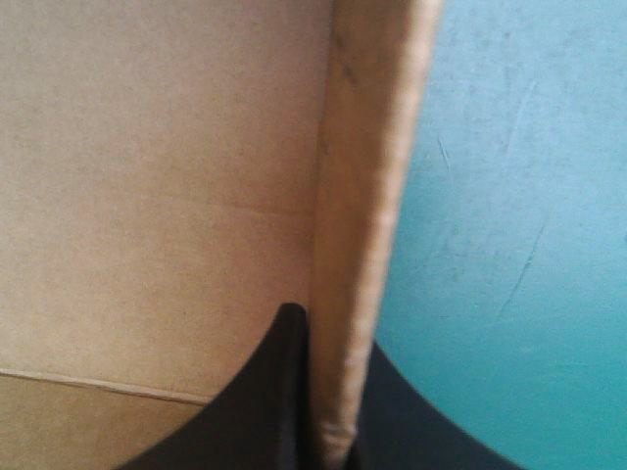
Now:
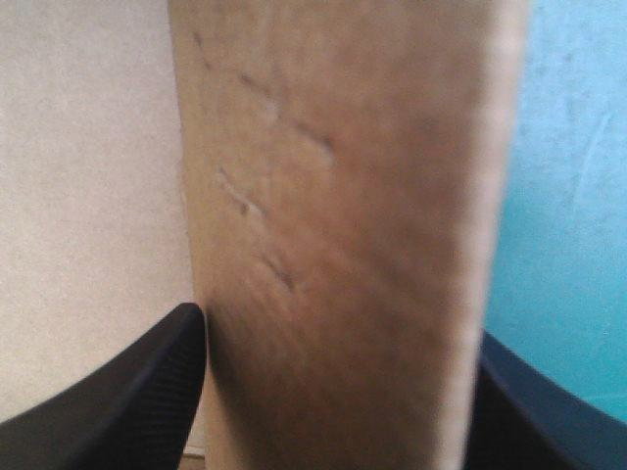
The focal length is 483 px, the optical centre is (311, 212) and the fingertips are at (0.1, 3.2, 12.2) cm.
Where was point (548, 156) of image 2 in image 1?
[489, 112]
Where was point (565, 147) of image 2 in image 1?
[502, 106]
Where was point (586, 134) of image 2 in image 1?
[518, 96]
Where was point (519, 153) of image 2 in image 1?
[468, 108]
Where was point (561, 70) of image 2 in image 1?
[501, 44]
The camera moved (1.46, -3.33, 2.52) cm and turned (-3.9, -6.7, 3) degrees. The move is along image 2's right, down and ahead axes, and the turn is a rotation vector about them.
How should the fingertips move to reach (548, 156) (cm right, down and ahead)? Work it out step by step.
Match in image 1: (489, 112)
Lens distortion: small
Corrected for the turn = (489, 112) rotated by (3.9, 6.7, -3) degrees = (553, 59)
Shift in y = 59 - 156 = -97 px
Pixels from centre = 59 - 212 = -153 px
Depth = (focal length * move down - pixels from centre * move ahead) / shift = (483 * (-3.33) - (-153) * 2.52) / (-97) = (-1608.39 - (-385.56)) / (-97) = -1222.83 / (-97) = 12.6 cm
Right of the camera = (x - centre x) * depth / focal length = (548 - 311) * 12.6 / 483 = 6.2 cm
Down from the camera = (y - centre y) * depth / focal length = (156 - 212) * 12.6 / 483 = -1.5 cm
Offset = (right, down, depth) - fingertips = (6.2, -1.5, 12.6) - (0.1, 3.2, 12.2) = (6.1, -4.7, 0.4) cm
Between the fingers? no
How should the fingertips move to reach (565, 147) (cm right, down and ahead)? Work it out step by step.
Match in image 1: (502, 106)
Lens distortion: small
Corrected for the turn = (502, 106) rotated by (3.9, 6.7, -3) degrees = (568, 52)
Shift in y = 52 - 147 = -95 px
Pixels from centre = 52 - 212 = -160 px
Depth = (focal length * move down - pixels from centre * move ahead) / shift = (483 * (-3.33) - (-160) * 2.52) / (-95) = (-1608.39 - (-403.2)) / (-95) = -1205.19 / (-95) = 12.7 cm
Right of the camera = (x - centre x) * depth / focal length = (565 - 311) * 12.7 / 483 = 6.7 cm
Down from the camera = (y - centre y) * depth / focal length = (147 - 212) * 12.7 / 483 = -1.7 cm
Offset = (right, down, depth) - fingertips = (6.7, -1.7, 12.7) - (0.1, 3.2, 12.2) = (6.6, -4.9, 0.5) cm
Between the fingers? no
